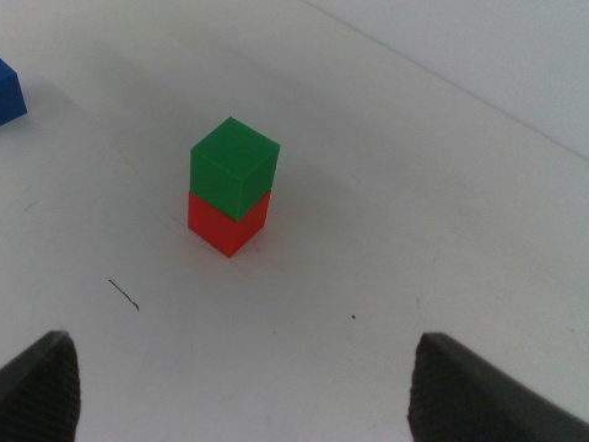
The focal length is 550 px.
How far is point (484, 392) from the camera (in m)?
0.090
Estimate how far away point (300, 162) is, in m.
0.553
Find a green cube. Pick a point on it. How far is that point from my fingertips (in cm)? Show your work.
Where the fingertips would meet: pixel (249, 368), depth ≈ 11.9 cm
Green cube: pixel (236, 154), depth ≈ 41.5 cm
Ahead = object depth − fingertip depth = 41.5 − 11.9 = 29.6 cm
Right of the fingertips ≈ 0.6 cm
Down from the fingertips ≈ -8.1 cm
Total distance = √(ahead² + right² + down²) = √(29.6² + 0.6² + (-8.1)²) = 30.7 cm
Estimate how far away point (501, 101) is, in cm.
62.3
